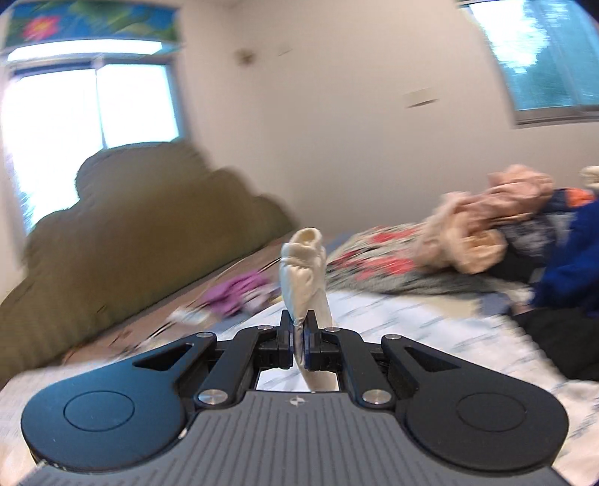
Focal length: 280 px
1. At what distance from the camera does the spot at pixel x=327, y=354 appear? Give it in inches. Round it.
about 4 inches
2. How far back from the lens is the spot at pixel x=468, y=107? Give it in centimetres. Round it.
about 127 centimetres
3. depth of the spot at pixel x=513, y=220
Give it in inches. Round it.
about 20 inches
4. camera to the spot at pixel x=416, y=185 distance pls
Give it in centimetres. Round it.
about 161 centimetres
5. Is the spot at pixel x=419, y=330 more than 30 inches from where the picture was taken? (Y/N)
N
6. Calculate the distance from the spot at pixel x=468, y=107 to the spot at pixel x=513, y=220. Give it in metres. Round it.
about 1.19 metres
